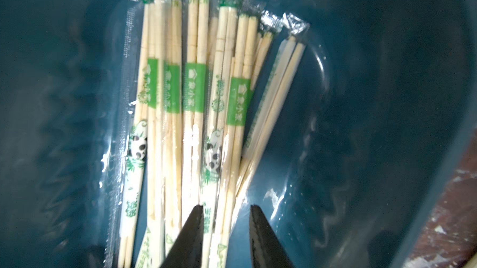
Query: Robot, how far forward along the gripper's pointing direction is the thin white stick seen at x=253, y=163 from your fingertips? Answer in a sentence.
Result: Measured along the approach axis, the fingertips are short of the thin white stick seen at x=253, y=163 by 3.1 cm.
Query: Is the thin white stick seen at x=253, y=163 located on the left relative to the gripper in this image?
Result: no
